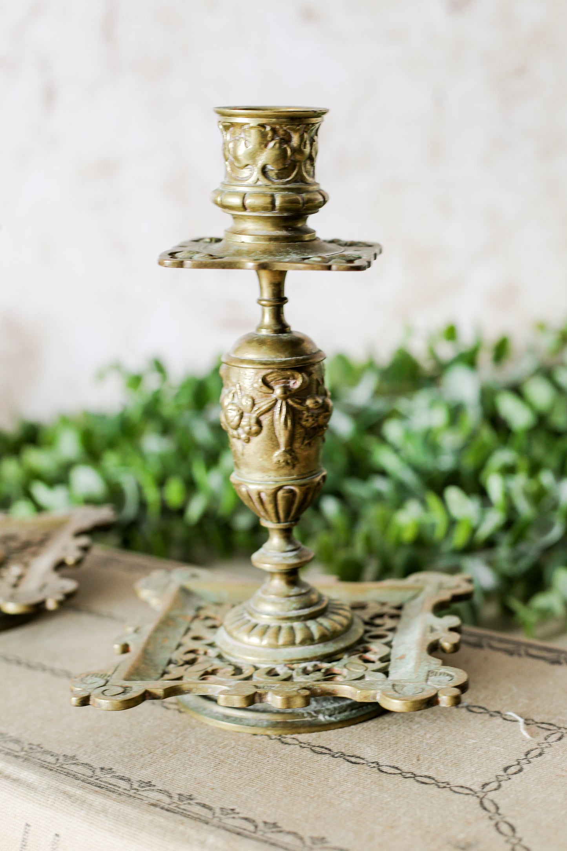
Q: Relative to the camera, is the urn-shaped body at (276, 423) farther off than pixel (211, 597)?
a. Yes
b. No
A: b. No
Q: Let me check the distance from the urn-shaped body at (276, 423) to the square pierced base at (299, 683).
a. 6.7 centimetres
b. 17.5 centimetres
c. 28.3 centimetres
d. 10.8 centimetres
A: a. 6.7 centimetres
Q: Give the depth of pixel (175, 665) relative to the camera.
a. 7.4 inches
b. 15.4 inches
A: b. 15.4 inches
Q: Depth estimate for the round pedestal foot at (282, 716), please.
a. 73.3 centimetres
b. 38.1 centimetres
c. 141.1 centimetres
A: b. 38.1 centimetres
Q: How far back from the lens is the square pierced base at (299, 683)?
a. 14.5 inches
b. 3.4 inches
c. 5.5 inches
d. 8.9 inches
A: a. 14.5 inches
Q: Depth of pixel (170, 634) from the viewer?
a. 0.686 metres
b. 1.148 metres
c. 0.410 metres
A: c. 0.410 metres
